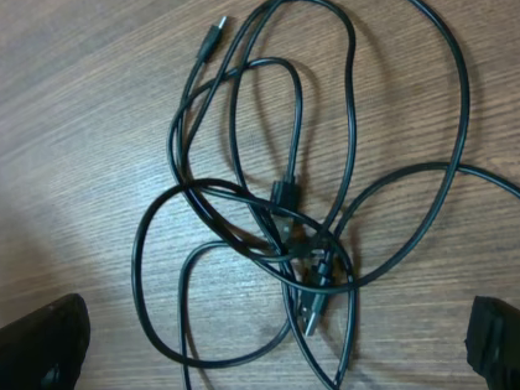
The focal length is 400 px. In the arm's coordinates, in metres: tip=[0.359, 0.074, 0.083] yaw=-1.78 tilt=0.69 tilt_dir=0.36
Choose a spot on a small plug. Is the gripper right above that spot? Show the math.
Small plug: pixel (209, 43)
Spot straight below the gripper: (367, 275)
Gap right in the picture ≈ -0.088 m
Gap up in the picture ≈ 0.124 m
Picture right, in the arm's axes = (cos(yaw), sin(yaw)) = (cos(-1.78), sin(-1.78)) = (-0.208, -0.978)
Picture up, in the arm's axes = (-sin(yaw), cos(yaw)) = (0.978, -0.208)
Move = gap right × picture right + gap up × picture up = -0.088 × (-0.208, -0.978) + 0.124 × (0.978, -0.208) = (0.140, 0.060) m
Target = tip + move = (0.359, 0.074) + (0.140, 0.060) = (0.499, 0.134) m
Distance to move = √(0.140² + 0.060²) = 0.152 m
Lined up (within 0.02 m)? 0.152 ≥ 0.02, so no
